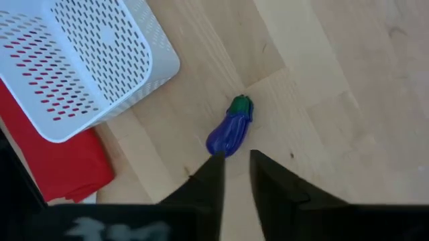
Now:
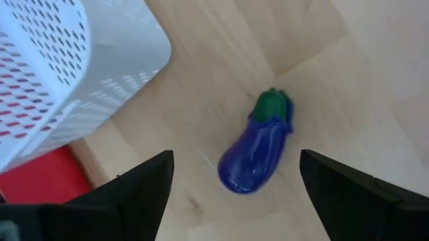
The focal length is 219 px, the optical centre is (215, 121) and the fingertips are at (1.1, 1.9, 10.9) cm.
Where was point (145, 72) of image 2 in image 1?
[164, 78]
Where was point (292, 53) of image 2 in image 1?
[254, 75]
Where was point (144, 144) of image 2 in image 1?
[154, 127]
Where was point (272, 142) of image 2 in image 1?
[239, 126]
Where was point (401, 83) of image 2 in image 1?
[313, 97]
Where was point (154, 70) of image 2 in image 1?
[169, 77]
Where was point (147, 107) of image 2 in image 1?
[159, 101]
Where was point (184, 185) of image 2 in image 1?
[181, 157]
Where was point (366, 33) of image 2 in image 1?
[295, 68]
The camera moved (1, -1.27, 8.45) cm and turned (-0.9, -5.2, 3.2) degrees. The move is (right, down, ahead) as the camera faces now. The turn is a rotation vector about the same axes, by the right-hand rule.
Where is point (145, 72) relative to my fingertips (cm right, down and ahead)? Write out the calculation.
Match in image 1: (164, 78)
Lens distortion: small
With the camera's turn undone = (164, 78) rotated by (0.9, 5.2, -3.2) degrees = (182, 78)
Parallax in x = 182 − 145 = 37 px
Pixels from centre = 182 − 215 = -33 px
Depth = (focal length × move right − pixels from centre × move ahead) ÷ parallax = (219 × 1 − (-33) × 8.45) ÷ 37 = (219 − (-278.85)) ÷ 37 = 497.85 ÷ 37 = 13.5 cm
Right of the camera = (x − centre x) × depth ÷ focal length = (145 − 215) × 13.5 ÷ 219 = -4.3 cm
Down from the camera = (y − centre y) × depth ÷ focal length = (72 − 121) × 13.5 ÷ 219 = -3.0 cm
Offset = (right, down, depth) − fingertips = (-4.3, -3.0, 13.5) − (1.1, 1.9, 10.9) = (-5.4, -4.9, 2.6) cm
Between the fingers? no
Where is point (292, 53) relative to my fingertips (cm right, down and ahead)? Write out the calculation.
Match in image 1: (254, 75)
Lens distortion: small
With the camera's turn undone = (254, 75) rotated by (0.9, 5.2, -3.2) degrees = (272, 68)
Parallax in x = 272 − 292 = -20 px
Pixels from centre = 272 − 215 = 57 px
Depth = (focal length × move right − pixels from centre × move ahead) ÷ parallax = (219 × 1 − 57 × 8.45) ÷ (-20) = (219 − 481.65) ÷ (-20) = -262.65 ÷ (-20) = 13.1 cm
Right of the camera = (x − centre x) × depth ÷ focal length = (292 − 215) × 13.1 ÷ 219 = 4.6 cm
Down from the camera = (y − centre y) × depth ÷ focal length = (53 − 121) × 13.1 ÷ 219 = -4.1 cm
Offset = (right, down, depth) − fingertips = (4.6, -4.1, 13.1) − (1.1, 1.9, 10.9) = (3.5, -6.0, 2.2) cm
Between the fingers? no
